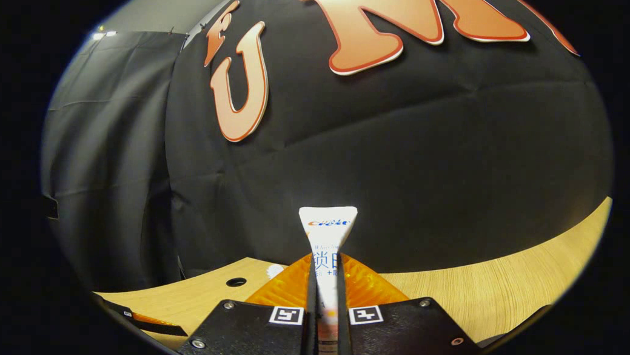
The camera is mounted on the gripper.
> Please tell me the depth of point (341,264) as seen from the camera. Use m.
About 0.123 m from the camera.
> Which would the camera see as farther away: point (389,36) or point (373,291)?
It would be point (389,36).
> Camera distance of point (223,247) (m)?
Close to 0.546 m.
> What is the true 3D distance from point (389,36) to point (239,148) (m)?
Looks like 0.405 m.
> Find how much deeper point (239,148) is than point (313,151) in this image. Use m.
Roughly 0.128 m farther from the camera.
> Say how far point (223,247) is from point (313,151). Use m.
Straight line: 0.486 m.
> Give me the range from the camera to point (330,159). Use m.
0.298 m or so.
